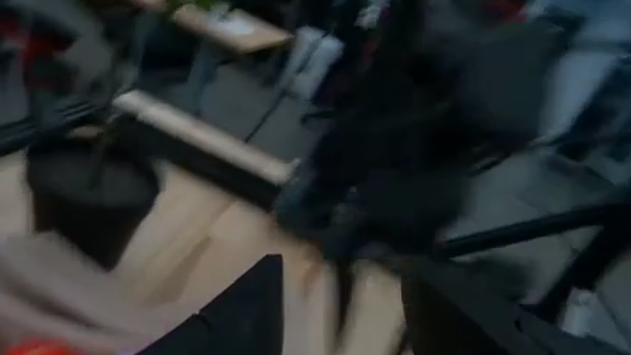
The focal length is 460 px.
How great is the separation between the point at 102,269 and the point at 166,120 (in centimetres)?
39.3

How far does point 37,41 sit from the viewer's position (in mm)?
2433

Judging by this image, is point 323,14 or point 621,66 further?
point 621,66

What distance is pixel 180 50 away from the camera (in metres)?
2.58

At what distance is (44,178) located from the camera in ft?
1.24

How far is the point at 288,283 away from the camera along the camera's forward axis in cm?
53.9

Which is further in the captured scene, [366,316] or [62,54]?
[62,54]

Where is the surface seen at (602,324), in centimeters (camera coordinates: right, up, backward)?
(177.7, -91.4, -281.0)

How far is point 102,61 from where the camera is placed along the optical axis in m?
2.81

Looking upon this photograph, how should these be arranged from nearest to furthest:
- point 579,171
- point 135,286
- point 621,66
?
point 135,286 → point 621,66 → point 579,171

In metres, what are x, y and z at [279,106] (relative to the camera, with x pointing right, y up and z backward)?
(-0.316, 0.614, -4.004)

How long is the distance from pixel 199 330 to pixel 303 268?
0.53m

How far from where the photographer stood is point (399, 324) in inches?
22.07

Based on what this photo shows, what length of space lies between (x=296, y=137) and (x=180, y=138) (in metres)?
2.79

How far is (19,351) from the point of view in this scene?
28.3cm

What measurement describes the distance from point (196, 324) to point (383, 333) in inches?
19.80

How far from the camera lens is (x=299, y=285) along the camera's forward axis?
1.791ft

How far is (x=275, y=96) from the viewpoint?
421.5 centimetres

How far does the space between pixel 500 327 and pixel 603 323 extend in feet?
11.10

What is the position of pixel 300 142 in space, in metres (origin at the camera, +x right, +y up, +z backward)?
(-0.114, 0.254, -3.432)

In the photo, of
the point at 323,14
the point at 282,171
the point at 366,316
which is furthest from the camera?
the point at 323,14

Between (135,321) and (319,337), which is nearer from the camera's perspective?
(135,321)

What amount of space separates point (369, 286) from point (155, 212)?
0.29m
